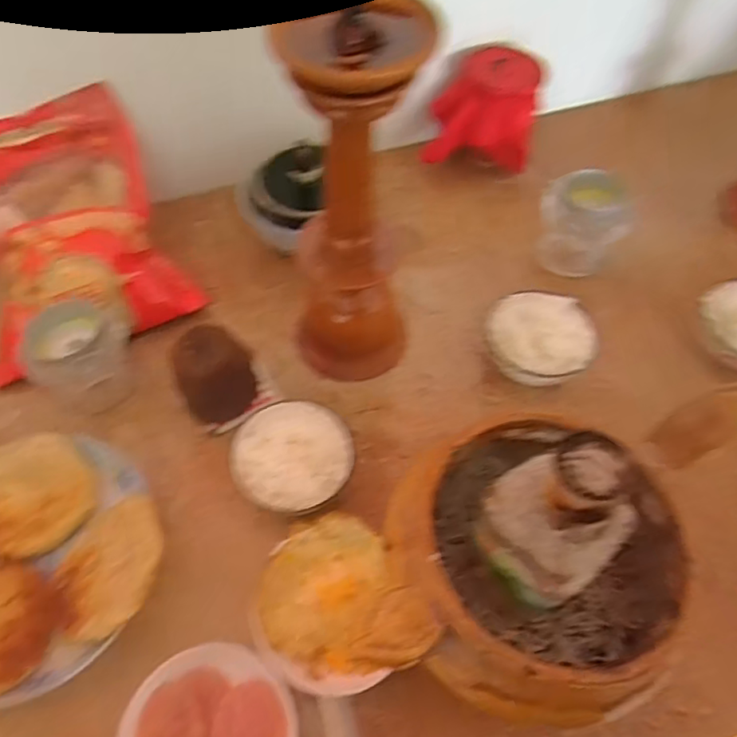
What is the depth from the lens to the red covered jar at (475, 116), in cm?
61.9
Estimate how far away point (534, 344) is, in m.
0.458
